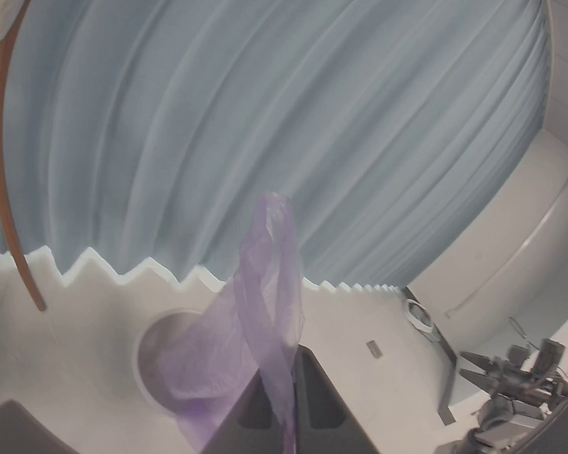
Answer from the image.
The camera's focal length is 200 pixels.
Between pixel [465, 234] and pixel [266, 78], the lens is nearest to pixel [266, 78].
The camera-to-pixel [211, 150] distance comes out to 46.0 cm.
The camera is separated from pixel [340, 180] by 67.3 cm.
